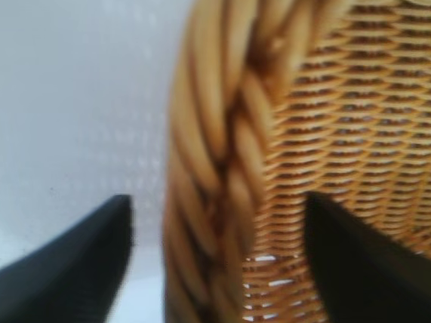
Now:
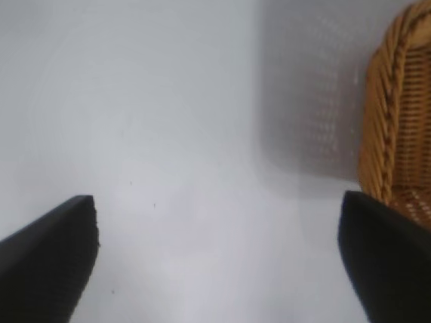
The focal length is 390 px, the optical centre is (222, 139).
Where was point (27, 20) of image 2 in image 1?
out of view
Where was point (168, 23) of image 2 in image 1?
out of view
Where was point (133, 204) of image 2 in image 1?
out of view
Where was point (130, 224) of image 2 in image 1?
out of view
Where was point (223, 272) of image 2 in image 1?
out of view
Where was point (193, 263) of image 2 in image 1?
out of view
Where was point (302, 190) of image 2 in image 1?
hidden
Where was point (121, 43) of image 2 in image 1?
out of view
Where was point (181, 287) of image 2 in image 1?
out of view
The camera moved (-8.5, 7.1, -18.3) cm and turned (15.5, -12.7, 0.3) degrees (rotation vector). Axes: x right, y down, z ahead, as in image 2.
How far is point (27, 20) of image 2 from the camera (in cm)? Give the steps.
Match in image 1: out of view, so can't triangulate
Depth ≈ 28.3 cm
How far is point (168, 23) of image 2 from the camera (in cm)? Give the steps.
Match in image 1: out of view, so can't triangulate
Depth ≈ 29.4 cm
